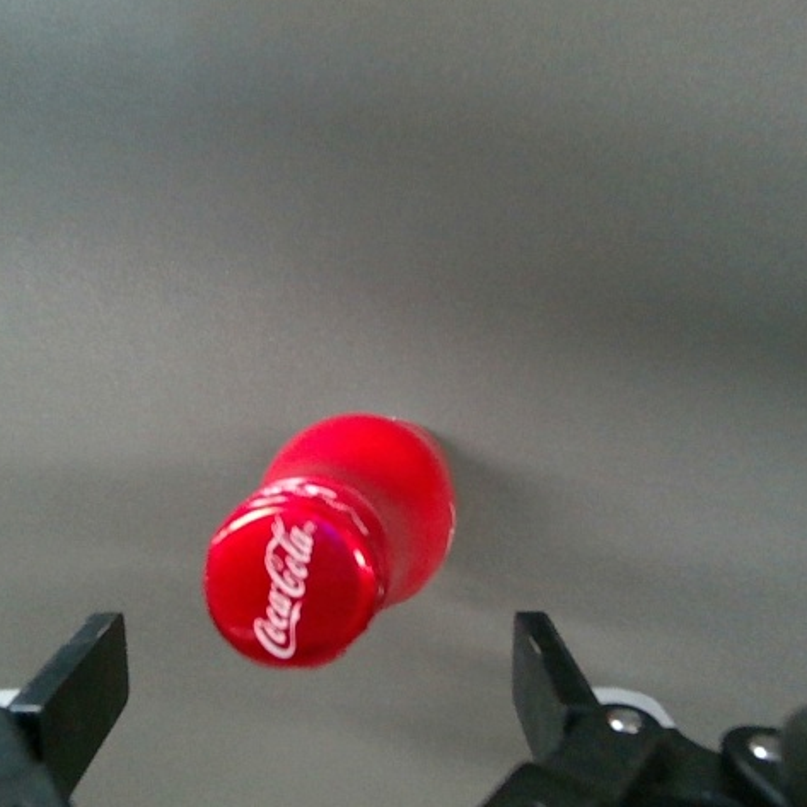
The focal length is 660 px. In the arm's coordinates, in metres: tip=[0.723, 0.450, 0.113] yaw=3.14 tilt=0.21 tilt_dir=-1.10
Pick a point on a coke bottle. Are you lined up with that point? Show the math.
Coke bottle: at (331, 539)
Spot straight below the gripper: (361, 542)
Offset right in the picture ≈ 0.014 m (as if seen from straight overhead; perspective puts the point's pixel left of the landing spot)
Offset up in the picture ≈ 0.029 m
Picture right, in the arm's axes = (cos(yaw), sin(yaw)) = (cos(3.14), sin(3.14)) = (-1.000, 0.002)
Picture up, in the arm's axes = (-sin(yaw), cos(yaw)) = (-0.002, -1.000)
Move = offset right × picture right + offset up × picture up = 0.014 × (-1.000, 0.002) + 0.029 × (-0.002, -1.000) = (-0.014, -0.029) m
Target = tip + move = (0.723, 0.450) + (-0.014, -0.029) = (0.709, 0.421) m
Distance to move = √((-0.014)² + (-0.029)²) = 0.032 m
Lined up (within 0.02 m)? 0.032 ≥ 0.02, so no
